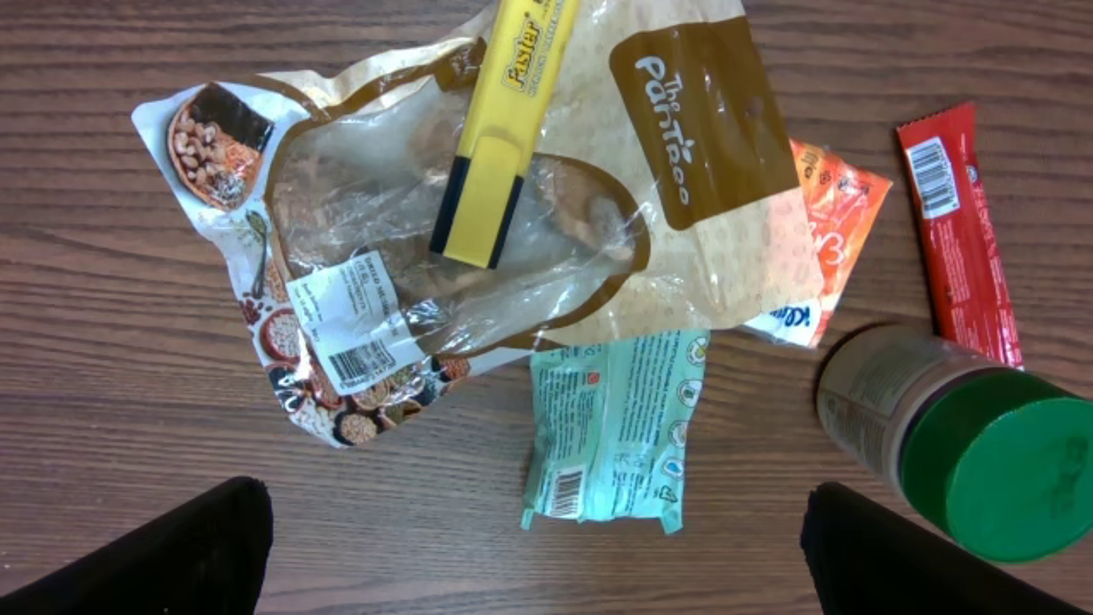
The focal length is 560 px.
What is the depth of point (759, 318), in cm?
22.7
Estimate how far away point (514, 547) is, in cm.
27.8
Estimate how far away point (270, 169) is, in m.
0.196
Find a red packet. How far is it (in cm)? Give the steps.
Pixel: (974, 308)
Opposite edges: (924, 248), (994, 235)
Apparent size = √((994 − 924)² + (248 − 235)²) = 71 px
Real size ≈ 3.0 cm
Depth = focal length × real size ÷ apparent size = 560 × 3.0 ÷ 71 = 23.7 cm
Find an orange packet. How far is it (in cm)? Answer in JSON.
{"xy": [844, 188], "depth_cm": 21.6}
